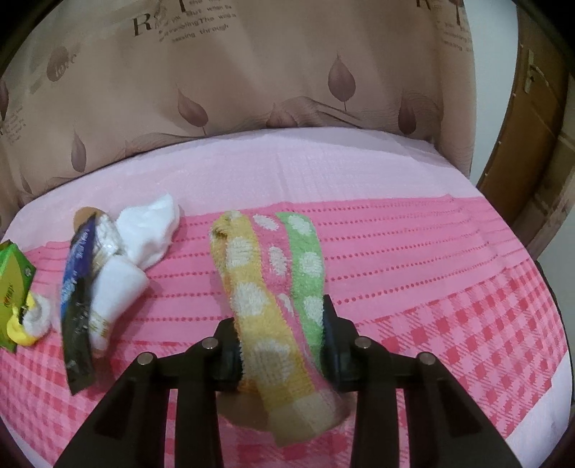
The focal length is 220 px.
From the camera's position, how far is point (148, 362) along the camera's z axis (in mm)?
62

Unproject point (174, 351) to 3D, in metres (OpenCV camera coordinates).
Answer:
(-0.079, 0.076, 0.127)

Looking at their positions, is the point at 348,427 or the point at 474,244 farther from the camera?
the point at 474,244

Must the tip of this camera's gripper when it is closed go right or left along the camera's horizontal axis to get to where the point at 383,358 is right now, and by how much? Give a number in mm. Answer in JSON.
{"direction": "right", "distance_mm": 34}

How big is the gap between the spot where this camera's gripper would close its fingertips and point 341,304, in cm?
4.7

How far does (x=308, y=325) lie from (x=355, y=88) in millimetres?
412

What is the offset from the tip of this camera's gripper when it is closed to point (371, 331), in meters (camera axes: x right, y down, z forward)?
(0.058, 0.026, 0.010)

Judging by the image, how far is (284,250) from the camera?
0.110m

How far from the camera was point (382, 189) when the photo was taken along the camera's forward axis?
0.816ft

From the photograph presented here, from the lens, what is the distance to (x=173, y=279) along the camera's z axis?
0.546 ft

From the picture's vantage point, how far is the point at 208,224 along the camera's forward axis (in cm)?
20.8

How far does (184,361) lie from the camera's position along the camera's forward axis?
65 mm

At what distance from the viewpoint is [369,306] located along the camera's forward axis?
0.499 ft

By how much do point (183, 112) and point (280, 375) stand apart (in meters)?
0.394

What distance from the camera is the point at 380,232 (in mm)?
201

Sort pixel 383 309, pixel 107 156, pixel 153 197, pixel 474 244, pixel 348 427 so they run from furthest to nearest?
1. pixel 107 156
2. pixel 153 197
3. pixel 474 244
4. pixel 383 309
5. pixel 348 427

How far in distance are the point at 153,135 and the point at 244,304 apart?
1.287 ft

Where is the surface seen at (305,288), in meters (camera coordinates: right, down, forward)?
(0.009, 0.022, 0.103)

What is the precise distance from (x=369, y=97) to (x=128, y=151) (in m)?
0.472

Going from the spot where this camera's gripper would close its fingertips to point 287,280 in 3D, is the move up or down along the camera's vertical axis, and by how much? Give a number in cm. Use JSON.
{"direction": "up", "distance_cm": 1.9}

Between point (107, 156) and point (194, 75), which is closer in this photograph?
point (194, 75)

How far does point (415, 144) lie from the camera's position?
365 mm

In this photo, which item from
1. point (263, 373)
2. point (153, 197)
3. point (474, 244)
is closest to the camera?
point (263, 373)

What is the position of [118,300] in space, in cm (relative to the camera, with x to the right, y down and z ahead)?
(-12.1, 4.1, 12.2)

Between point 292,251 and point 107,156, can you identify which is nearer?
point 292,251

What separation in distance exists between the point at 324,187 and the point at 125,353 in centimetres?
25.7

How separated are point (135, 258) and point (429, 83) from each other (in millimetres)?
562
